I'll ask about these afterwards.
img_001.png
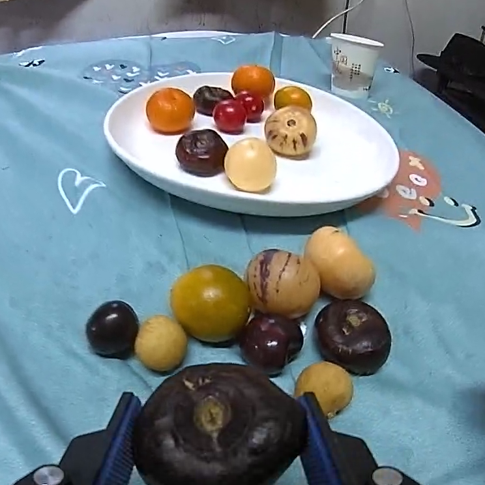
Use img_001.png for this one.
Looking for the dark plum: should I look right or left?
left

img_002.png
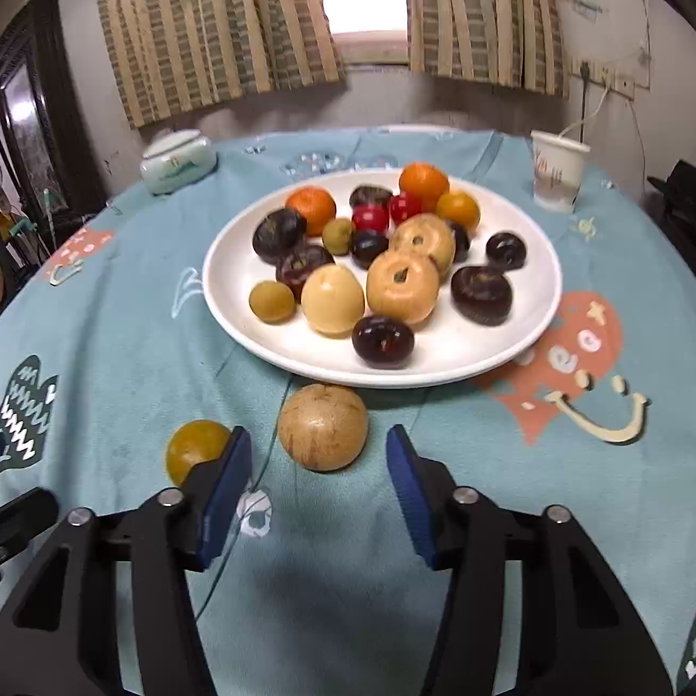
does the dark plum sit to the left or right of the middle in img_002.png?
right

